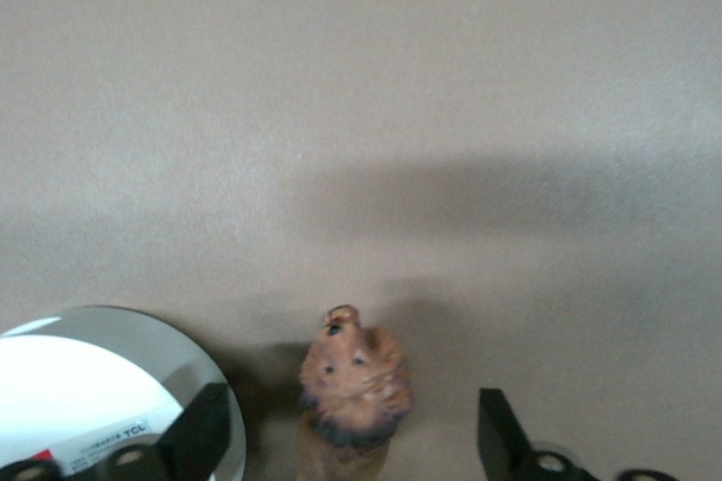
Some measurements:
Quick one: gripper-relative move to the white round disc @ (71, 387), all three components? Answer in cm. Round it. -> 10 cm left, 1 cm up and 1 cm back
Fingertips to the lion @ (350, 405): how far? Answer in cm. Round it. -> 5 cm
